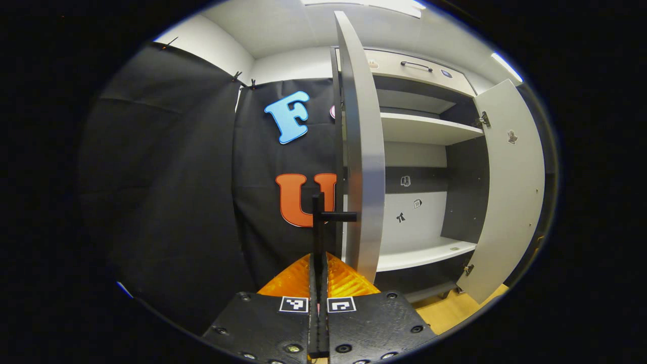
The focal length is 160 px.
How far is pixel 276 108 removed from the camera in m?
0.764

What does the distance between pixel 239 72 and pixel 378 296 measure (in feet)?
3.646

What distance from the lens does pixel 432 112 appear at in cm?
50.0

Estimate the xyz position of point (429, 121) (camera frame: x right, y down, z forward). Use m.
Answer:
(0.259, -0.171, 0.297)

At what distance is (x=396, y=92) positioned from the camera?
15.48 inches

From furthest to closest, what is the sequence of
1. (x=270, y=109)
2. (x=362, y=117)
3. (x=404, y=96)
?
1. (x=270, y=109)
2. (x=404, y=96)
3. (x=362, y=117)

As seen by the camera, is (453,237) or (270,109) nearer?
(453,237)

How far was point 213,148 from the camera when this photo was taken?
2.059 ft

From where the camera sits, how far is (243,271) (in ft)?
2.474

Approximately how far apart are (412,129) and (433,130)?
0.250ft

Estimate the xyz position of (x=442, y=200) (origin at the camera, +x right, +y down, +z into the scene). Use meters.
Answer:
(0.513, 0.079, 0.549)

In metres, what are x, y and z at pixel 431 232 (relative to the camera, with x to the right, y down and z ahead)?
(0.477, 0.237, 0.555)

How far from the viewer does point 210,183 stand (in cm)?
61.6

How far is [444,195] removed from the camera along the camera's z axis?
54.7 cm

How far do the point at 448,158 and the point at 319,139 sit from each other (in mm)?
609

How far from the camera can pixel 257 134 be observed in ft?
2.522

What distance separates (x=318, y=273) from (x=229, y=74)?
106.8 cm

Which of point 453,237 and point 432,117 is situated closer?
point 453,237

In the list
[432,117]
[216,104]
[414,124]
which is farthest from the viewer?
[216,104]

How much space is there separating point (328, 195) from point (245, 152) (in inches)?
19.65

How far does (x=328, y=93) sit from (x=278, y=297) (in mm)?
924

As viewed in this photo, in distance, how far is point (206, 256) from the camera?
1.767 feet

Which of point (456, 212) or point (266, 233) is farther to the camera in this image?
point (266, 233)
